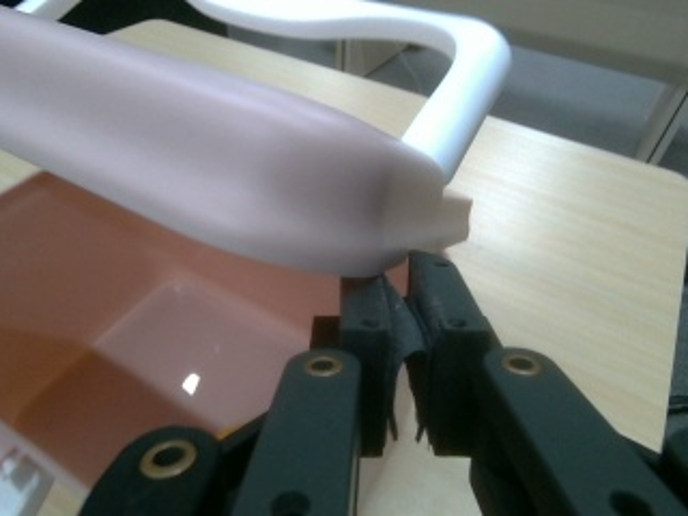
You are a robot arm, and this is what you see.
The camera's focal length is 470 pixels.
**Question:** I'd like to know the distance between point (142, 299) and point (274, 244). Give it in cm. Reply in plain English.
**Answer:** Approximately 29.5 centimetres.

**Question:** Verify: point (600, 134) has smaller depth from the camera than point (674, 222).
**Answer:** nope

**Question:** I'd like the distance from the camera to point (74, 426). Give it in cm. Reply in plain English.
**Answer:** The depth is 27.8 centimetres.

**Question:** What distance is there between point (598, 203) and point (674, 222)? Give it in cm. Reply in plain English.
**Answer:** It comes to 6.7 centimetres.

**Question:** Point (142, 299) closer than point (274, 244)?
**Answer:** nope

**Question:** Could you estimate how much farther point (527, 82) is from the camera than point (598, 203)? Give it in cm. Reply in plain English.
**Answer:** Around 155.5 centimetres, I think.

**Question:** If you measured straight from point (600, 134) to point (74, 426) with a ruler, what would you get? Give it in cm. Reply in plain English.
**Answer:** Best guess: 190.7 centimetres.

